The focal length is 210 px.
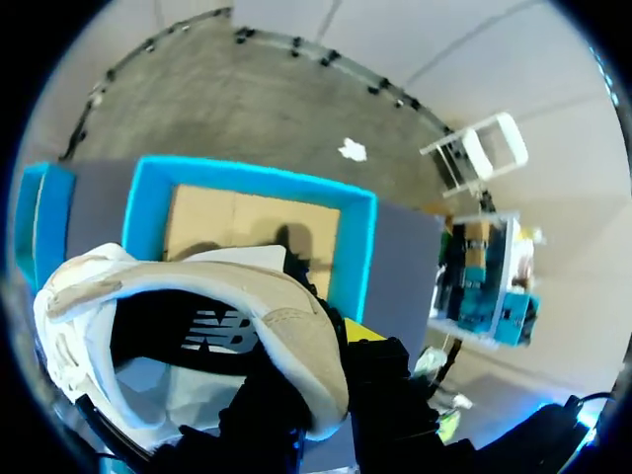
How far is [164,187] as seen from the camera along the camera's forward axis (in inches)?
11.10

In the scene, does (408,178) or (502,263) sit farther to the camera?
(408,178)

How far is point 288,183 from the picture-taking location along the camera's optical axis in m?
0.290

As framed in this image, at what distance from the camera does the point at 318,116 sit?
48.41 inches

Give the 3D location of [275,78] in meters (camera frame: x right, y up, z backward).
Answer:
(-0.401, 1.191, -1.120)

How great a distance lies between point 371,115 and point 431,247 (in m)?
1.306

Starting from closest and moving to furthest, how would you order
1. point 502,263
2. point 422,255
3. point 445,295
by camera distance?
point 422,255 < point 502,263 < point 445,295

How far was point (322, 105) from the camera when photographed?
124.0cm

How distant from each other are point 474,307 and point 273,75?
82.70 inches

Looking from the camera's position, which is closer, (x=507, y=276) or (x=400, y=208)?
(x=400, y=208)

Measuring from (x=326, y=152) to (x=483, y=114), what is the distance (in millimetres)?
1422

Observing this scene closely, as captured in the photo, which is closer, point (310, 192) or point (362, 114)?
point (310, 192)

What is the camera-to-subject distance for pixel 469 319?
104.0cm

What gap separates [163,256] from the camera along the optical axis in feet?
1.033

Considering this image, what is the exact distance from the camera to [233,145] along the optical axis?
41.51 inches

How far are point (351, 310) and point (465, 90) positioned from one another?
5.877 feet

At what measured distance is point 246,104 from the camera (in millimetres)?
1067

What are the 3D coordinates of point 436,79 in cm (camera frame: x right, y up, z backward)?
(83.0, 127.4, -108.2)

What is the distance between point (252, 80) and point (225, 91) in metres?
0.208

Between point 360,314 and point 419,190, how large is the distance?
57.35 inches

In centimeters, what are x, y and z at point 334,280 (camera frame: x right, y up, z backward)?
(0.8, -7.5, -40.6)

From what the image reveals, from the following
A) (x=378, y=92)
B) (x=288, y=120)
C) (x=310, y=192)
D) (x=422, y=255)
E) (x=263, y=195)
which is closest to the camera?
(x=310, y=192)

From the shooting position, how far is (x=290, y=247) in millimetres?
402
